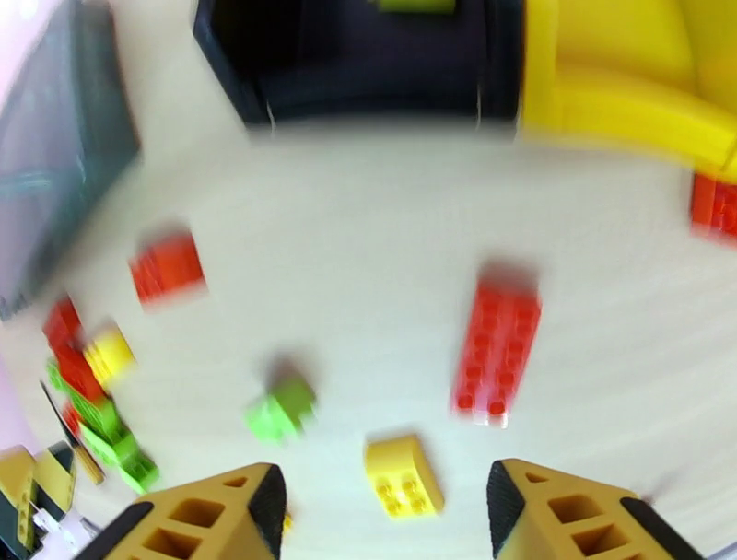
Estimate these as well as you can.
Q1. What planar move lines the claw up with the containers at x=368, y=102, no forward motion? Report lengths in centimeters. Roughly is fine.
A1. left: 1 centimetre, then up: 9 centimetres

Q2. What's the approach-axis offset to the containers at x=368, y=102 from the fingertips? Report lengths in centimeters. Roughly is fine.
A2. 10 centimetres

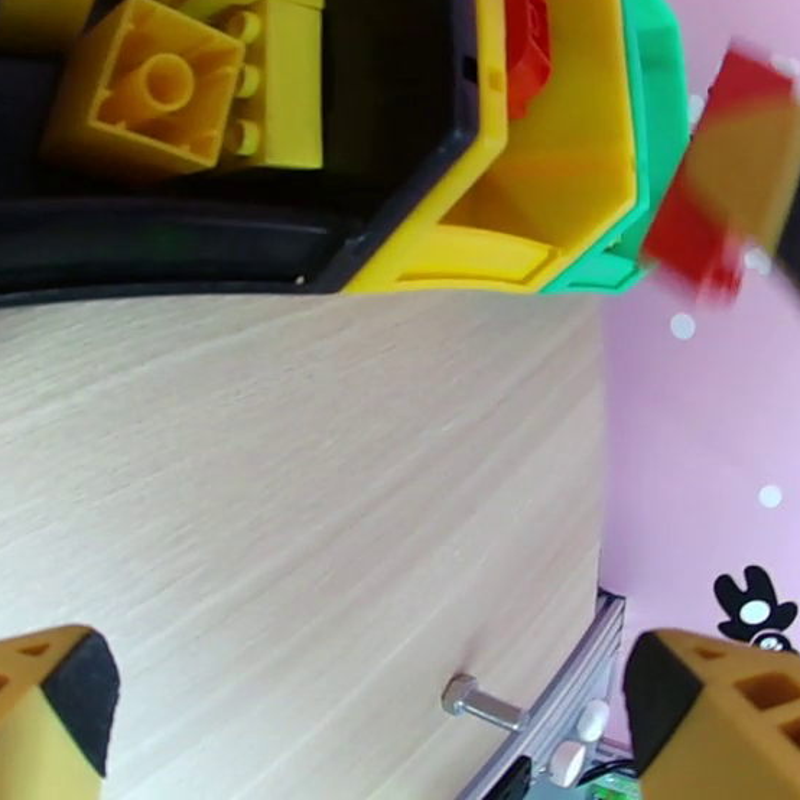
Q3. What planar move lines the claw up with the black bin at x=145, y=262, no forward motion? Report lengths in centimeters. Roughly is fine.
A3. left: 5 centimetres, then up: 5 centimetres

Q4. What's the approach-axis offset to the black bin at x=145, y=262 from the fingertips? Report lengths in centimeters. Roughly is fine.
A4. 6 centimetres

